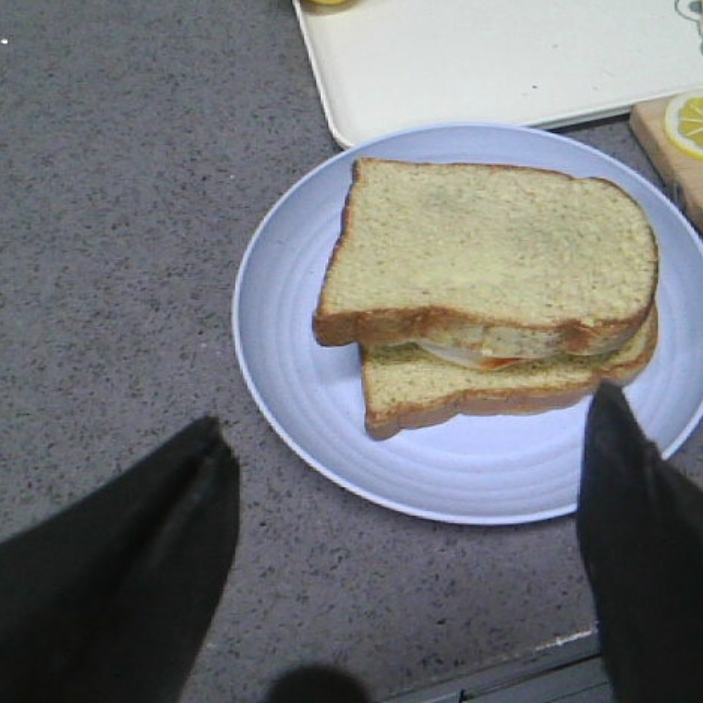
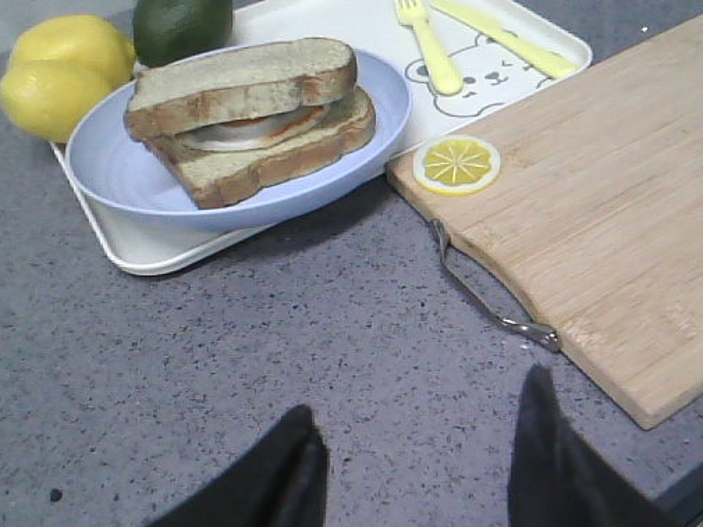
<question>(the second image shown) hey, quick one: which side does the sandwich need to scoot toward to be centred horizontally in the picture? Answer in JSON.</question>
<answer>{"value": "right"}</answer>
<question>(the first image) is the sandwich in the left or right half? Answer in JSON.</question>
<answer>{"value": "right"}</answer>
